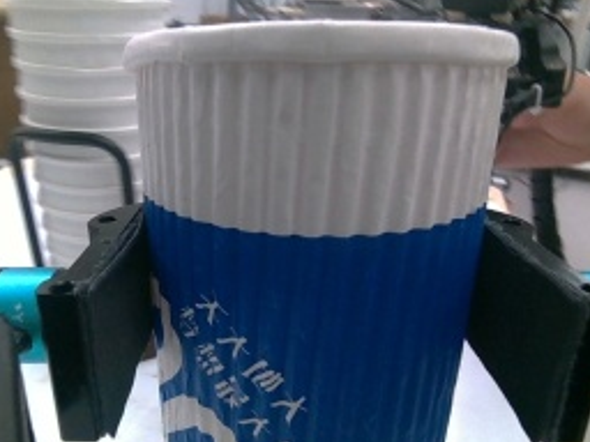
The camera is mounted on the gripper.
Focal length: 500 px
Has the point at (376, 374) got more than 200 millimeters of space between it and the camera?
no

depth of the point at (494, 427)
25.3 centimeters, roughly.

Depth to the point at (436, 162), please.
I'd say 6.9 centimeters.

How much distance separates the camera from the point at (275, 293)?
Close to 7.0 centimeters.

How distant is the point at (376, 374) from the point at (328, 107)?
Best guess: 4.0 centimeters.

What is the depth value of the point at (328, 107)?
That's 6.1 centimeters.

